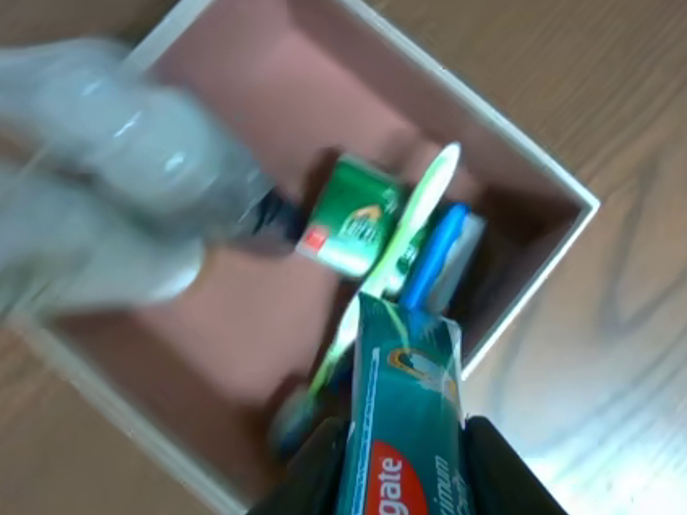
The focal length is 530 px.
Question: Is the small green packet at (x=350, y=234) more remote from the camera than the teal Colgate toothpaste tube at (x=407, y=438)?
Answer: Yep

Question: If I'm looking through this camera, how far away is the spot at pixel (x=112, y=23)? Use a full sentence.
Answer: The distance from the camera to the spot at pixel (x=112, y=23) is 33.0 centimetres.

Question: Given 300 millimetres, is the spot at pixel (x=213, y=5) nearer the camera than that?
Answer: Yep

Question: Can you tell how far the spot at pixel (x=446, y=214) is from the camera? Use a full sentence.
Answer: The distance between the lens and the spot at pixel (x=446, y=214) is 27.2 centimetres.

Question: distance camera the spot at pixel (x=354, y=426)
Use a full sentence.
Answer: The distance from the camera to the spot at pixel (x=354, y=426) is 7.9 centimetres.

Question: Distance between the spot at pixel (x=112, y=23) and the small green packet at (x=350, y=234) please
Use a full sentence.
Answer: The Euclidean distance from the spot at pixel (x=112, y=23) to the small green packet at (x=350, y=234) measures 19.9 centimetres.

